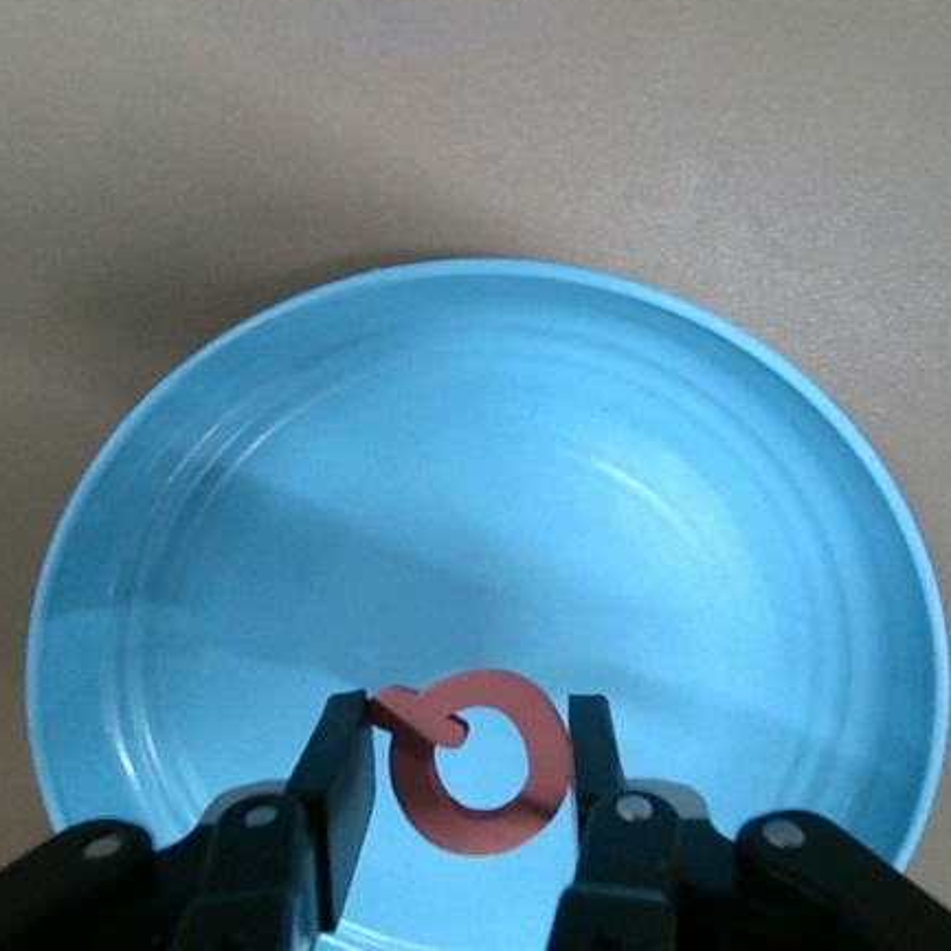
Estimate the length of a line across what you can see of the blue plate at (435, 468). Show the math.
Actual span ≈ 17.7 cm
Edges: (52, 542), (930, 571)
Span in pixels = √((930 − 52)² + (571 − 542)²) = 878 px
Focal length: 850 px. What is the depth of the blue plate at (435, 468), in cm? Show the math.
Depth = focal length × actual span / span in pixels = 850 × 17.7 / 878 = 17.1 cm
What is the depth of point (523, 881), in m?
0.207
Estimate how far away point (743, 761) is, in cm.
20.2
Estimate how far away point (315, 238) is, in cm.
18.3
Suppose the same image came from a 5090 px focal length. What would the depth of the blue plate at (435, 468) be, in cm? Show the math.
Depth = focal length × actual span / span in pixels = 5090 × 17.7 / 878 = 102.6 cm
